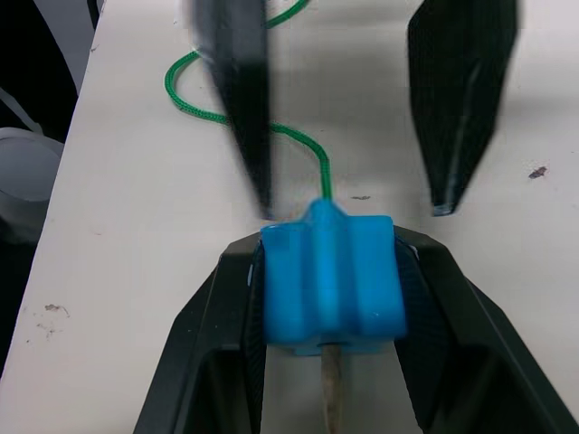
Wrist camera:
Edge to edge, how wide is the blue block? Give it in cm. Round it.
approx. 3 centimeters

